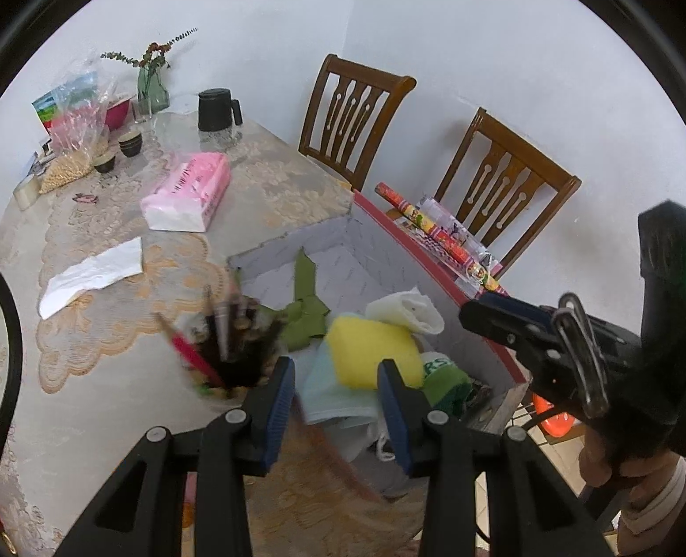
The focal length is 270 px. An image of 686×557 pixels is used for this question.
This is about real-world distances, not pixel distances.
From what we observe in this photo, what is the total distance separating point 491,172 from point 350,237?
69.2cm

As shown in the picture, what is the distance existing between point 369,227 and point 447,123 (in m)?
0.885

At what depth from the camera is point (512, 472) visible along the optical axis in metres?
0.049

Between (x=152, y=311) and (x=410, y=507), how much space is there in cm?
34.9

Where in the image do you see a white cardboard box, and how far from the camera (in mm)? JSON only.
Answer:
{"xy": [327, 242], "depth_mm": 352}

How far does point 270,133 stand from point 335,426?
2.106 ft

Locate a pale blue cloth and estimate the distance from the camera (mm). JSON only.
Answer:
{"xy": [336, 400], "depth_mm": 179}

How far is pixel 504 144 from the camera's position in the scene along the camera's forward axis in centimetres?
67.7

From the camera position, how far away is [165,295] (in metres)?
0.273

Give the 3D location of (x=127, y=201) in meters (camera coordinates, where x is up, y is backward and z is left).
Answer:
(0.145, -0.356, 0.381)

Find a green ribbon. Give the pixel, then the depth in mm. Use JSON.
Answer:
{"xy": [305, 303], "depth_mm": 282}

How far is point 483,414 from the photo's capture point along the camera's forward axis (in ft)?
0.712

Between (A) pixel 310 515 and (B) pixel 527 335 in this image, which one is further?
(A) pixel 310 515

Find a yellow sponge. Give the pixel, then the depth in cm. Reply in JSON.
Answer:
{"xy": [372, 348], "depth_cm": 19.2}

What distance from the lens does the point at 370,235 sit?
32.0 centimetres

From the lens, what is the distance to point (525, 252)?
84.2 cm

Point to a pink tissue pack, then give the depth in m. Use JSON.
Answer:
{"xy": [186, 193], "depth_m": 0.300}

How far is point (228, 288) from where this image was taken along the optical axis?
11.74 inches

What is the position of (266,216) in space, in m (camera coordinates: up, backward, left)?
(0.093, -0.388, 0.114)

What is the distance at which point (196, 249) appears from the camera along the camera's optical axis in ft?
1.063

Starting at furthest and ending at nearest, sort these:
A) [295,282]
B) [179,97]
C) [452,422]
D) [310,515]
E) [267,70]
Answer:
[267,70], [179,97], [295,282], [310,515], [452,422]

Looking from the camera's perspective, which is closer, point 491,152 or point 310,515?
point 310,515

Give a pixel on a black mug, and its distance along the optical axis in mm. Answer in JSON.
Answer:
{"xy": [215, 110], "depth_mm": 519}
